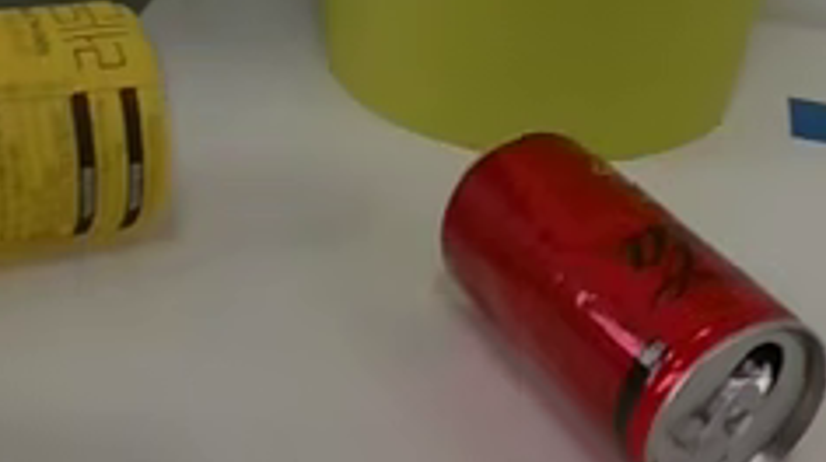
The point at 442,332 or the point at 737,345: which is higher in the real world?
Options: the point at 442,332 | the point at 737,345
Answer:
the point at 737,345
